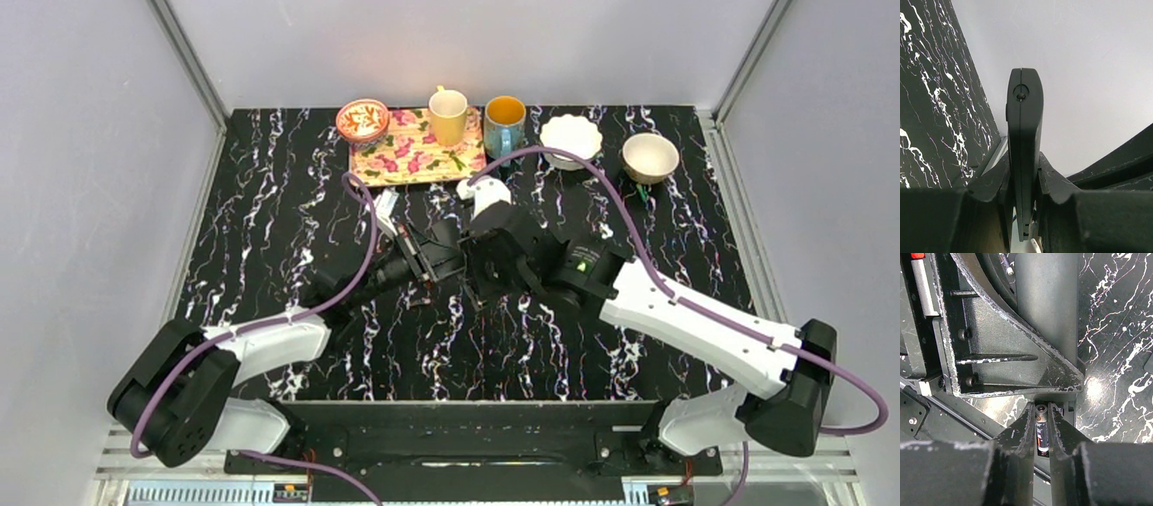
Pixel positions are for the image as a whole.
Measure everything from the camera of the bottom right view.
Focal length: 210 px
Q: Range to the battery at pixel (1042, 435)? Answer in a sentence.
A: The camera is separated from the battery at pixel (1042, 435) by 15.5 cm.
